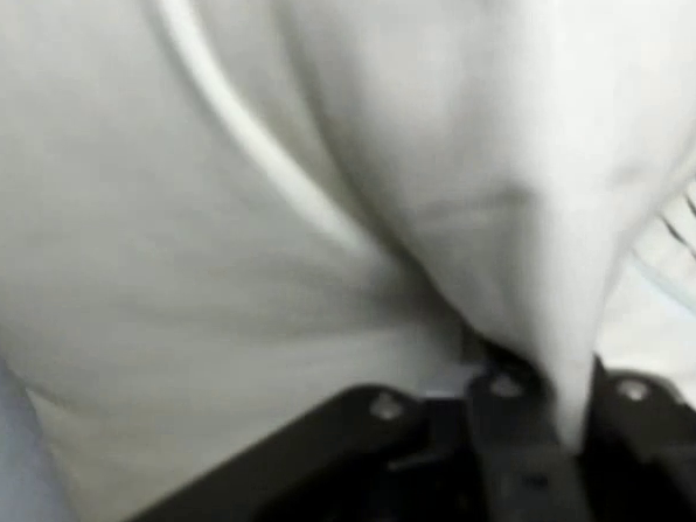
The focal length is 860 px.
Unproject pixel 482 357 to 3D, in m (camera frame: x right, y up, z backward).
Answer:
(0.024, -0.017, -0.153)

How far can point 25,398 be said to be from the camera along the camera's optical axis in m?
0.363

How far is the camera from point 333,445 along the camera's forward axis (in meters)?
0.111

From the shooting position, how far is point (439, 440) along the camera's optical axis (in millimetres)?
123

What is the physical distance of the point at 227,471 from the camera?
0.349ft

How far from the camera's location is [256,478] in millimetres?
104

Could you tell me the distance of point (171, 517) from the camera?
97 millimetres

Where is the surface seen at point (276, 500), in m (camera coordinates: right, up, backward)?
(-0.008, -0.028, -0.100)

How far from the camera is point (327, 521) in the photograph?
0.114m

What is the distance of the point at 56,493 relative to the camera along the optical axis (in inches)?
15.13

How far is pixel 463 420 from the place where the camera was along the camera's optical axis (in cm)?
12.6

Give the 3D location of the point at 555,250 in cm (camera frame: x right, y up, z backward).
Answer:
(3.1, 0.2, -12.9)
